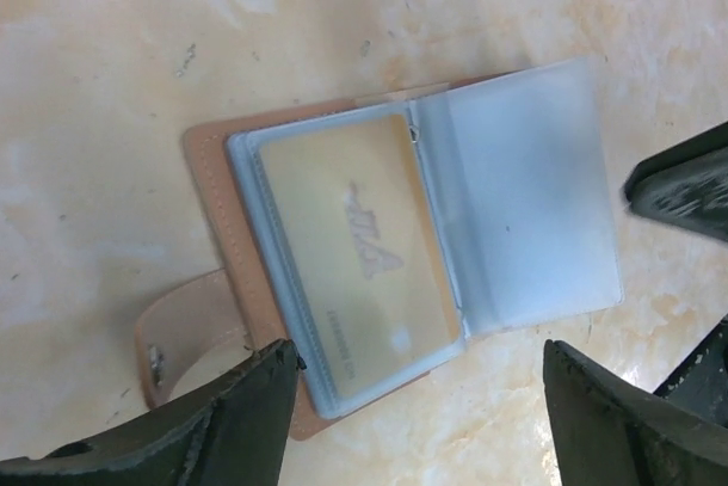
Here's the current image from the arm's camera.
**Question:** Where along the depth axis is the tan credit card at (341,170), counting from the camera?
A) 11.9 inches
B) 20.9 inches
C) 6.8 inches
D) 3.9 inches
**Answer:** C

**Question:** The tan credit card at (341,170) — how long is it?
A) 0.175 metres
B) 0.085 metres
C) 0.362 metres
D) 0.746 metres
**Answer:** B

